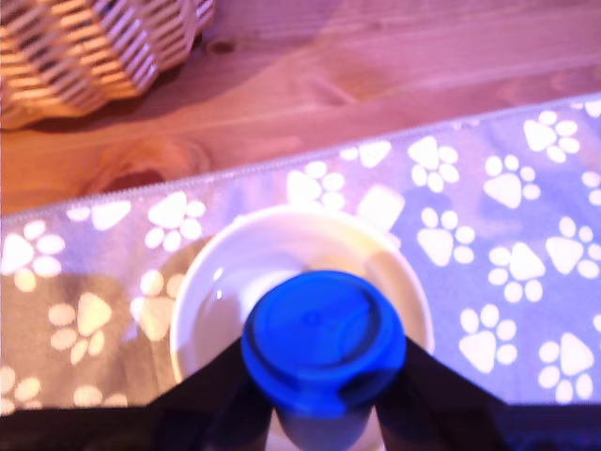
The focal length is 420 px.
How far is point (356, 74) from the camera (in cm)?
25.4
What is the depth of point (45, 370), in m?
0.19
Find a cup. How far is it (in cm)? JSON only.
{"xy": [322, 342], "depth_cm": 8.7}
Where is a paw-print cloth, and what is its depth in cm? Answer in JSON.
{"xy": [486, 201], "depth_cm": 23.2}
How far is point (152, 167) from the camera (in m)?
0.23
